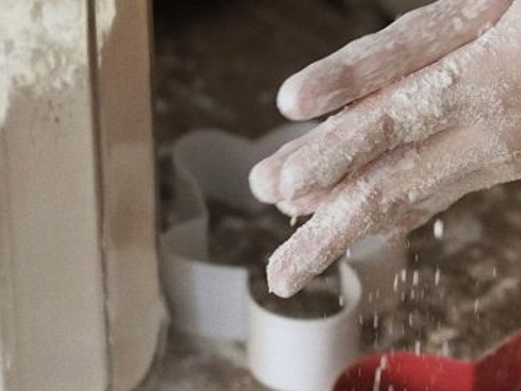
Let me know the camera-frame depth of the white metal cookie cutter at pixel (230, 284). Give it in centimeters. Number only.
80.3
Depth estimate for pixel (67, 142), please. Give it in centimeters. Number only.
71.9
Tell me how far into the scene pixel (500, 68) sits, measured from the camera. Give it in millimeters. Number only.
653
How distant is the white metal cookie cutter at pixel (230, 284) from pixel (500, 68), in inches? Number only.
6.9
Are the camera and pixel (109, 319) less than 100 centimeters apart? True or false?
true
